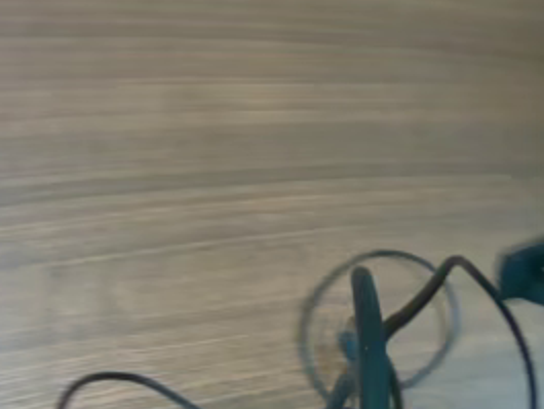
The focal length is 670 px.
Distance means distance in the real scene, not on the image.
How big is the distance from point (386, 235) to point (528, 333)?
0.446 feet

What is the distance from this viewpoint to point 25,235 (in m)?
0.463

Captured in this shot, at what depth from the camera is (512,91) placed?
2.002 ft

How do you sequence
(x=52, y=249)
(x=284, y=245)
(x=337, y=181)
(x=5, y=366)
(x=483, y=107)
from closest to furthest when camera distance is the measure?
(x=5, y=366) < (x=52, y=249) < (x=284, y=245) < (x=337, y=181) < (x=483, y=107)

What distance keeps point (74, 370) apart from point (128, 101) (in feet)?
0.665

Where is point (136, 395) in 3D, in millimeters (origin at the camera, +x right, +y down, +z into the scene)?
(-81, 118, 427)

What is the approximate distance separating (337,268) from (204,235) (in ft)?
0.324

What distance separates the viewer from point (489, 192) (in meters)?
0.551

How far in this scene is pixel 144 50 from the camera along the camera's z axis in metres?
0.548

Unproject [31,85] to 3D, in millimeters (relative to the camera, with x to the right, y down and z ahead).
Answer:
(-169, -86, 515)

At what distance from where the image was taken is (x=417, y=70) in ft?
1.960

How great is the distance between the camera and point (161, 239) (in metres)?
0.478

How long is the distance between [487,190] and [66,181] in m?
0.329

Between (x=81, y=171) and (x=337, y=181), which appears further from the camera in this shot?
(x=337, y=181)

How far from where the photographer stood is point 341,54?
58.8 centimetres

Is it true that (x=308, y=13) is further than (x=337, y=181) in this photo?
Yes

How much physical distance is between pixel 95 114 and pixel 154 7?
0.115m

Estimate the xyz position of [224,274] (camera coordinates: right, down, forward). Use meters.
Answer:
(-0.031, 0.049, 0.475)

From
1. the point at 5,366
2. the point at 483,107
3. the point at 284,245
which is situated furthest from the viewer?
the point at 483,107

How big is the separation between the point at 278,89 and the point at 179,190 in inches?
4.90

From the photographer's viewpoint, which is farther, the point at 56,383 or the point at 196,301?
the point at 196,301

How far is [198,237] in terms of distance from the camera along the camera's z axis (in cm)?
48.4

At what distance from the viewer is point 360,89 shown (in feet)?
1.882
